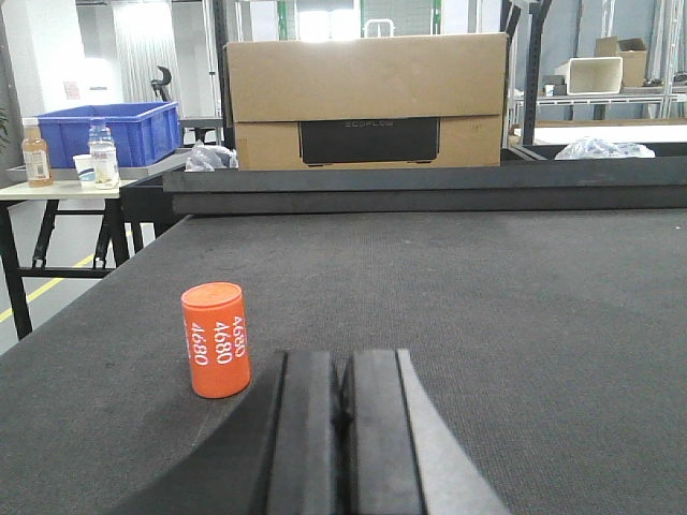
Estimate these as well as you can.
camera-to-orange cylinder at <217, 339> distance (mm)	386
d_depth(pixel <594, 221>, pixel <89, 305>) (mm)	233
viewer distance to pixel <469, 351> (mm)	456
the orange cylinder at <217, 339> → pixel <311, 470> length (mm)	323
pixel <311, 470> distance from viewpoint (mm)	76
